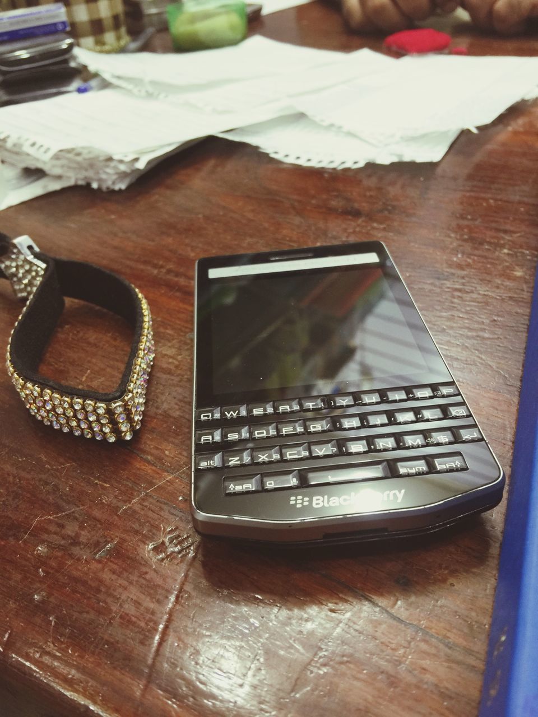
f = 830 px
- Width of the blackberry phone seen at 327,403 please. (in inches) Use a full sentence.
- The physical width of the blackberry phone seen at 327,403 comes out to 2.9 in.
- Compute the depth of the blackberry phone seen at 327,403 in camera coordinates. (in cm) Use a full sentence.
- Looking through the camera, the blackberry phone seen at 327,403 is about 20.6 cm away.
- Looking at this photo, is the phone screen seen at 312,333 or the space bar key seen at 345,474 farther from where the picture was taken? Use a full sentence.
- Ranking the phone screen seen at 312,333 and the space bar key seen at 345,474 by depth, the farther comes out as the phone screen.
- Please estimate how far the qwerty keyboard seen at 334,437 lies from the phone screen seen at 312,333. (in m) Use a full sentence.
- The vector from the qwerty keyboard seen at 334,437 to the phone screen seen at 312,333 has a length of 0.038 m.
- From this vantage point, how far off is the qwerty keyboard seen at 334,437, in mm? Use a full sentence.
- Seen from the camera, the qwerty keyboard seen at 334,437 lies at a depth of 198 mm.
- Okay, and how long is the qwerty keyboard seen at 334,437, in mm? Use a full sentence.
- The overall length of the qwerty keyboard seen at 334,437 works out to 67 mm.
